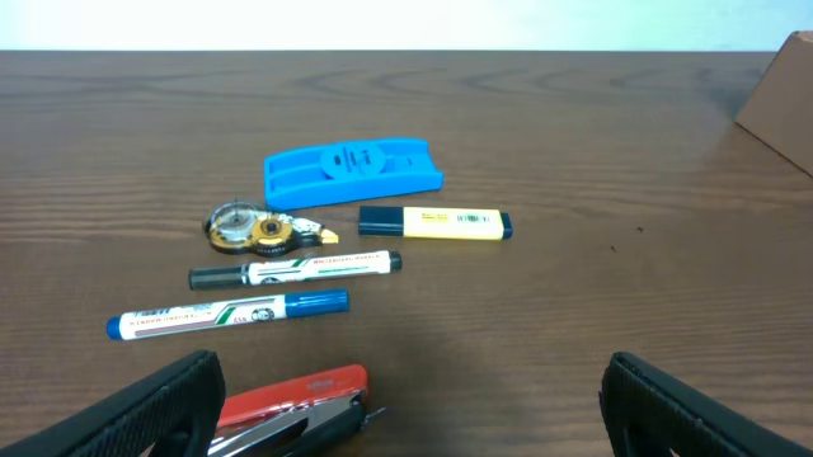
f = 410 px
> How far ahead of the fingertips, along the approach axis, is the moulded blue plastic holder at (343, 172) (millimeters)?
In the gripper's forward direction, the gap from the tips to the moulded blue plastic holder at (343, 172) measures 245 mm.
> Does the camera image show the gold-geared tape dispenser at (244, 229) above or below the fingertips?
The gold-geared tape dispenser at (244, 229) appears above the fingertips in the camera image.
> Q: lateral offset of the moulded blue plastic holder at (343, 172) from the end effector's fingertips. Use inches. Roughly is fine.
The lateral move that lines the hand up with the moulded blue plastic holder at (343, 172) is 2 in left.
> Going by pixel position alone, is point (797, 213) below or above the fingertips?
In the image, point (797, 213) is above the fingertips.
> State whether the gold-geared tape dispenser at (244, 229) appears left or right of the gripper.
The gold-geared tape dispenser at (244, 229) lies to the gripper's left.
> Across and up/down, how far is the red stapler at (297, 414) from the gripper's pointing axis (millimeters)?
The in-plane displacement from the gripper axis to the red stapler at (297, 414) amounts to 54 mm left and 99 mm down.
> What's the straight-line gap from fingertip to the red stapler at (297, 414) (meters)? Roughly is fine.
The Euclidean distance from the gripper fingertips to the red stapler at (297, 414) is 0.13 m.
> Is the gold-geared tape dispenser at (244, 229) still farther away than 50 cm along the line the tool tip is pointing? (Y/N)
N
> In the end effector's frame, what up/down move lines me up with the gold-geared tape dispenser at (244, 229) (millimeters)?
The TCP, moving up or down in the end effector's frame to center on the gold-geared tape dispenser at (244, 229), needs to go 60 mm down.
